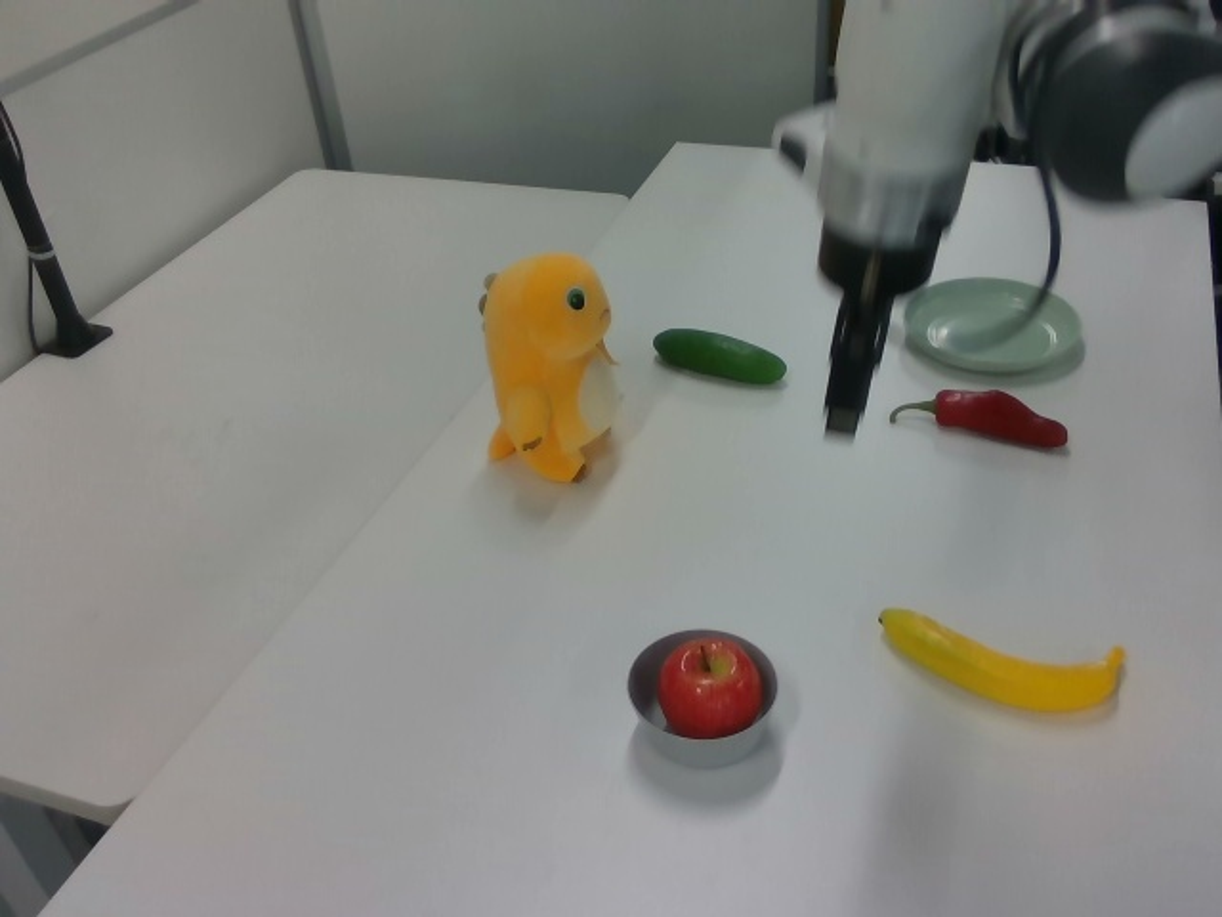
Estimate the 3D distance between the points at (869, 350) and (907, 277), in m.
0.051
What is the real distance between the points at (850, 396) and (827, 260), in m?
0.093
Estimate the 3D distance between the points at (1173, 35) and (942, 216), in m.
0.158
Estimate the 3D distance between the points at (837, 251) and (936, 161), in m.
0.092
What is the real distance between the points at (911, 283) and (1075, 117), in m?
0.168
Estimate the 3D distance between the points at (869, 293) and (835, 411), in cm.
8.3
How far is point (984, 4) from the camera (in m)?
0.597
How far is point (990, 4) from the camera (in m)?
0.600
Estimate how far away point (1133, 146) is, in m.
0.580
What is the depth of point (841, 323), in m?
0.783
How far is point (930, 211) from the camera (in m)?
0.688
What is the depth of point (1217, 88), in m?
0.571
